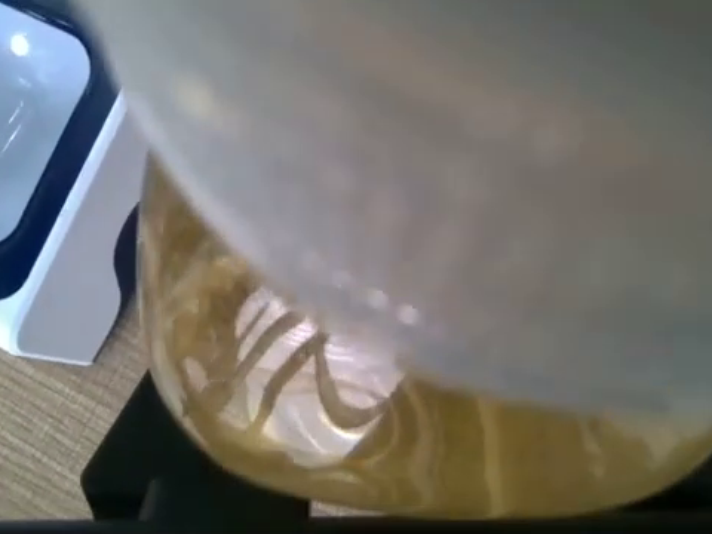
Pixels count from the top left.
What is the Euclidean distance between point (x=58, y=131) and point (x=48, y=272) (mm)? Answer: 40 mm
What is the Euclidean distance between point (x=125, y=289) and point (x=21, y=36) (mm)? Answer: 87 mm
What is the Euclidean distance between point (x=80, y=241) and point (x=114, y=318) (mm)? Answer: 46 mm
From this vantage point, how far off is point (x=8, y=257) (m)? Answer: That's 0.130 m.
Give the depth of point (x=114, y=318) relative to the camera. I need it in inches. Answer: Close to 7.0 in.
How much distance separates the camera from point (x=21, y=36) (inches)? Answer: Roughly 5.4 in from the viewpoint.
